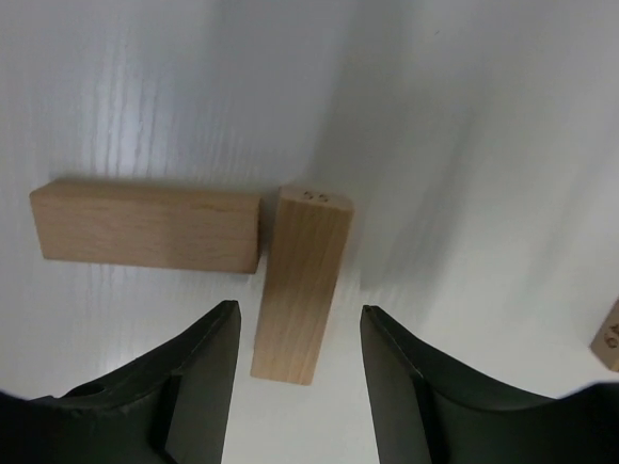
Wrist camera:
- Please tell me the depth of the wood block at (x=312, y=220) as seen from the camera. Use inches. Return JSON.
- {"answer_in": 5.3}
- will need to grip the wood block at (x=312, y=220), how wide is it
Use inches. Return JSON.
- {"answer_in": 0.9}
